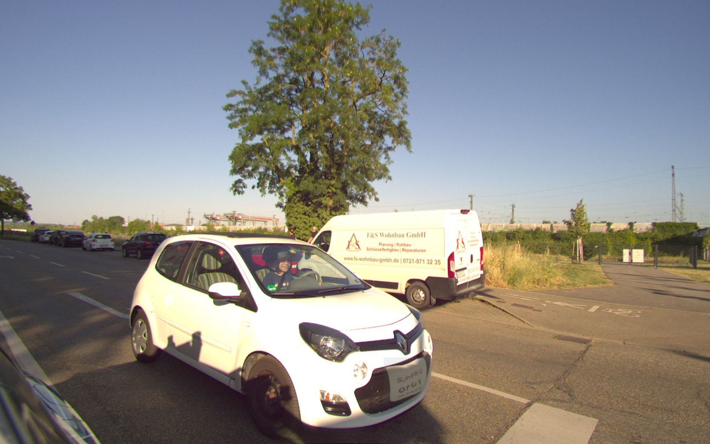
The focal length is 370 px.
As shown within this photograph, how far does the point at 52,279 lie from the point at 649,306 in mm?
17197

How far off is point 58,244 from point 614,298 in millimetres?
46427

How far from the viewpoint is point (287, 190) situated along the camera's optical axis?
22.6 metres

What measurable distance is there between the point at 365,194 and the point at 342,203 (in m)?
1.75

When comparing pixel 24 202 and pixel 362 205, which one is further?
pixel 24 202

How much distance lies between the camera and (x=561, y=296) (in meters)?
11.0

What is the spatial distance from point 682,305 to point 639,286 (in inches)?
181

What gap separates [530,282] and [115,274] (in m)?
15.0

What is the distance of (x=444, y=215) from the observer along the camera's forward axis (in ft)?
29.1

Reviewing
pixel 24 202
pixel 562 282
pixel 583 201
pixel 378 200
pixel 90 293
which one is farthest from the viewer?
pixel 24 202

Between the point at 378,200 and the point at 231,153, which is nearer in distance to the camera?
the point at 231,153

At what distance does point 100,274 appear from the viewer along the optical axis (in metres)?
13.5

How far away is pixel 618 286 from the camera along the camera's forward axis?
1396 cm

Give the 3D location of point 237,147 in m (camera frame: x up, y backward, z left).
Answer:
(4.31, -22.21, 6.73)

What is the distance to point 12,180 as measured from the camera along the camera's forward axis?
68.4 meters

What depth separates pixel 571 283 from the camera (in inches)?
558

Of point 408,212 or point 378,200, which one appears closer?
point 408,212

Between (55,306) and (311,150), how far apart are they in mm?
16467

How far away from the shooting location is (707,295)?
38.1 ft

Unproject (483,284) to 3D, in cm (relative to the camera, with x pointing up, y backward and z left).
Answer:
(-168, -999, -364)

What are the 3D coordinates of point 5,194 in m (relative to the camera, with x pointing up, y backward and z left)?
(4.66, -66.38, 61.88)

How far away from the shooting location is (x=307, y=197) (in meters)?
21.9

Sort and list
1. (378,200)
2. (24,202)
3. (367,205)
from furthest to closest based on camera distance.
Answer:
(24,202) → (367,205) → (378,200)
